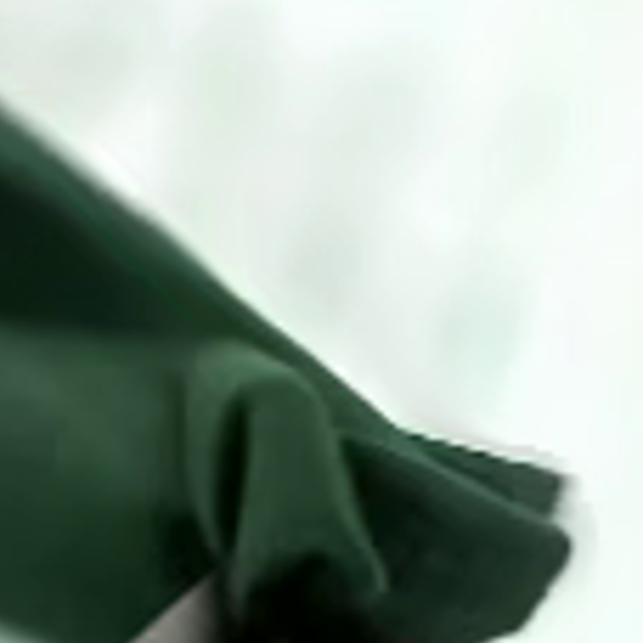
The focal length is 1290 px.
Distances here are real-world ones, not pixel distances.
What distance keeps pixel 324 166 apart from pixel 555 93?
104 mm

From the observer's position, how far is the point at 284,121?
0.59 metres

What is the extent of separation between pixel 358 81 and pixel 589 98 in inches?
4.02

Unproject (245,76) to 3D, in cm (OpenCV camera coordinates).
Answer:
(-3.5, -11.4, 60.0)

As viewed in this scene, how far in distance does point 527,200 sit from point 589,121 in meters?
0.04

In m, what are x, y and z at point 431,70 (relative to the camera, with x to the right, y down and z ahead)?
(0.047, -0.108, 0.563)

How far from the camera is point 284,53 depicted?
592 millimetres

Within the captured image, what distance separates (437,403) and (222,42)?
0.665ft

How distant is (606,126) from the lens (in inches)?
20.89

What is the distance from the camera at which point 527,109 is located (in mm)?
544

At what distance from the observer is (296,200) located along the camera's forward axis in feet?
1.89

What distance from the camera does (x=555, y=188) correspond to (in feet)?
1.75

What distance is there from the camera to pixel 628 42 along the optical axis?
0.53 meters

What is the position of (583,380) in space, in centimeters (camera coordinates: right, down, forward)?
(10.3, 2.3, 51.4)

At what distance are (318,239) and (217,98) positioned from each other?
0.299 ft

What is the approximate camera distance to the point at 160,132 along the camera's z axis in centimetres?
60.9

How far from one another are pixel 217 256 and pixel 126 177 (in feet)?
0.21

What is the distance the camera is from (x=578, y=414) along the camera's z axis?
0.51m
